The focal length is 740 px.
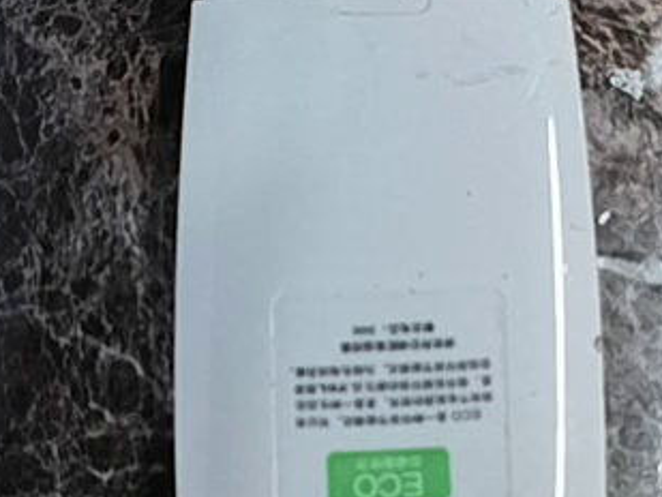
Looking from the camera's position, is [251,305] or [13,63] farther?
[13,63]

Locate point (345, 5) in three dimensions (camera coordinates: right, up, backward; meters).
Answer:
(0.002, 0.033, -0.097)

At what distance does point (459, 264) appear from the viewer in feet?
0.295

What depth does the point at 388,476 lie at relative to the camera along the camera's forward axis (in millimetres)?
85

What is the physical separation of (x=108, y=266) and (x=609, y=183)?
0.079 m

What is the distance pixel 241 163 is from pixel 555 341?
0.046 metres

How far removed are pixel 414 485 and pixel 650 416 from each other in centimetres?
4.1

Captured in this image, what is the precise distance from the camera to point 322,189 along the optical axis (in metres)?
0.093

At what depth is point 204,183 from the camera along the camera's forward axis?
0.309ft

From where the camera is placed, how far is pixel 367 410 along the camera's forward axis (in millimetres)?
87

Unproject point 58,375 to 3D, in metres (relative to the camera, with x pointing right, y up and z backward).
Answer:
(-0.042, -0.020, -0.108)

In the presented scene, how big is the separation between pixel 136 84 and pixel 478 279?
0.065m

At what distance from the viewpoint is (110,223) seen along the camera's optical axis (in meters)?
0.112

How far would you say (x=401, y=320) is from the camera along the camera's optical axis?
8.9 cm

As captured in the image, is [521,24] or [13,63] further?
[13,63]

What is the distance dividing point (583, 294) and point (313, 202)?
0.036 metres

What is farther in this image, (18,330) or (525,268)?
(18,330)

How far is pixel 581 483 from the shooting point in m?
0.084

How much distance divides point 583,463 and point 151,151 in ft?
0.257

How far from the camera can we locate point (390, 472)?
0.086m

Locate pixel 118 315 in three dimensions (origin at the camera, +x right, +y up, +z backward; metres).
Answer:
(-0.032, -0.010, -0.109)
